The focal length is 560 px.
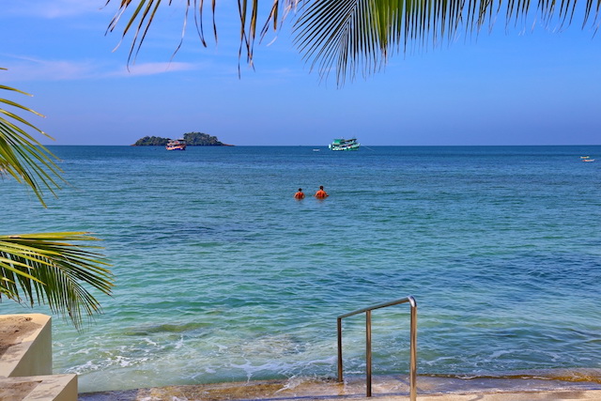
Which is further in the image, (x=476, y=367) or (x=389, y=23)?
(x=476, y=367)

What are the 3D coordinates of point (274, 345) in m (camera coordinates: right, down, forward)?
(-0.40, 2.24, 8.70)

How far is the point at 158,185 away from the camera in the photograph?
1901 inches

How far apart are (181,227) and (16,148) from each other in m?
19.8

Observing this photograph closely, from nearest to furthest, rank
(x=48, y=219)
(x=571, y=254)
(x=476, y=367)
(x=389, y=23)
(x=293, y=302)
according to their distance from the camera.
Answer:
(x=389, y=23), (x=476, y=367), (x=293, y=302), (x=571, y=254), (x=48, y=219)

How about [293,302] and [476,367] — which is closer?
[476,367]

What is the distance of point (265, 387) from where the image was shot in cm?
663

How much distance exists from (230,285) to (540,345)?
6604 mm

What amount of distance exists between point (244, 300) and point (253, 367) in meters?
3.69

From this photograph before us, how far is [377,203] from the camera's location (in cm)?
3244

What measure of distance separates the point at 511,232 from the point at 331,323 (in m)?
13.8

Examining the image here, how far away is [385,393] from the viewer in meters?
6.22

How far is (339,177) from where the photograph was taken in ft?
197

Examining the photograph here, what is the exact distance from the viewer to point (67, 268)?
3.85 meters

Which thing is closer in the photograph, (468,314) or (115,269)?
(468,314)

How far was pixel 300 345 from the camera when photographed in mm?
8680

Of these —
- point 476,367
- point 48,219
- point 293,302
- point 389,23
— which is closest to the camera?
point 389,23

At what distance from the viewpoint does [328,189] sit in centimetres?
4409

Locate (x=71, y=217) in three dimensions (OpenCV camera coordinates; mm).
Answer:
(-10430, 771, 25594)

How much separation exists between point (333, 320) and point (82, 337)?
4210 millimetres

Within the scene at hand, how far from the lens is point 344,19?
2572 mm

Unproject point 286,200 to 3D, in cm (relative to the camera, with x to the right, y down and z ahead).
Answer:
(-83, 0, 3406)

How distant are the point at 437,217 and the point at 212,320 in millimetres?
18069
